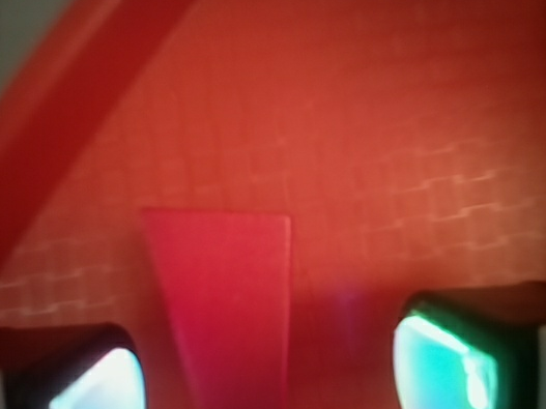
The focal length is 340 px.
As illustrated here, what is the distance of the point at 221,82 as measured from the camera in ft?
0.295

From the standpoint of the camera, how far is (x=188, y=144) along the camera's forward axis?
8.9 cm

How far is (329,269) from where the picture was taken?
0.084 m

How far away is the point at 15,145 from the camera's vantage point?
2.92 inches

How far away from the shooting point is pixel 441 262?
0.083 meters

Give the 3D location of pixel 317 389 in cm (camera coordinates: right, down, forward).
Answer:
(1.1, 4.5, 8.0)

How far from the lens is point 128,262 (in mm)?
86

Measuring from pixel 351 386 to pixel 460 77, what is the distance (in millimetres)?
84

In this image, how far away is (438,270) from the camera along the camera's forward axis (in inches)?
3.26

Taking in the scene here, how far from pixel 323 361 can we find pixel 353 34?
0.085 m

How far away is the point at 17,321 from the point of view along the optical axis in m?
0.085

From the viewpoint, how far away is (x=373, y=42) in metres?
0.091

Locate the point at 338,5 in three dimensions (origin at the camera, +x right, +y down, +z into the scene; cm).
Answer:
(1.8, -5.4, 9.2)

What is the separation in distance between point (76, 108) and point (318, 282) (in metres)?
0.073

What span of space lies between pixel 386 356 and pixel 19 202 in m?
0.099

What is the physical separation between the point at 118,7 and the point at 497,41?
0.322 ft

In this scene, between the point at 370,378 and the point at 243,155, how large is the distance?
0.209 feet

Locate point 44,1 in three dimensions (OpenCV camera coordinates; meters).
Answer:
(-0.071, -0.063, 0.100)
